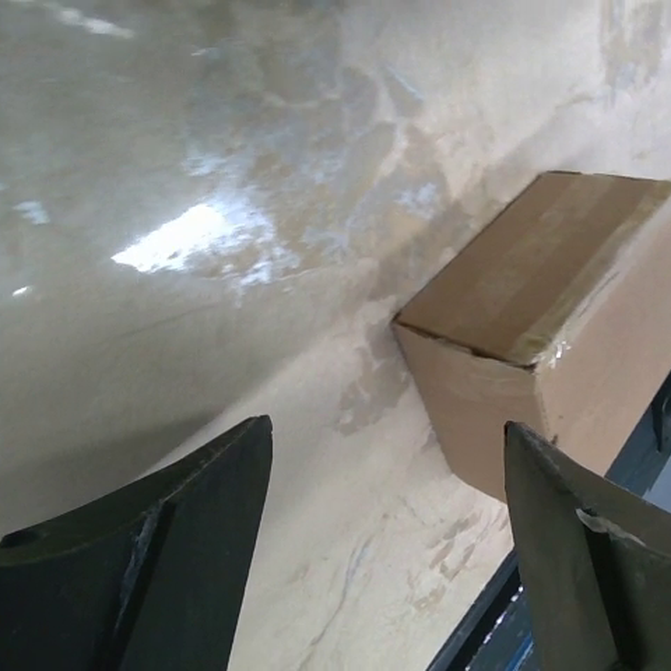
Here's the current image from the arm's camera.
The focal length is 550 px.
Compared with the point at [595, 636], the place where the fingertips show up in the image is higher.
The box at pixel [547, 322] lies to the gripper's right.
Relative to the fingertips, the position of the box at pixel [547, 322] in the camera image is higher.
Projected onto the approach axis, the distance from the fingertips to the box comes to 43 mm.
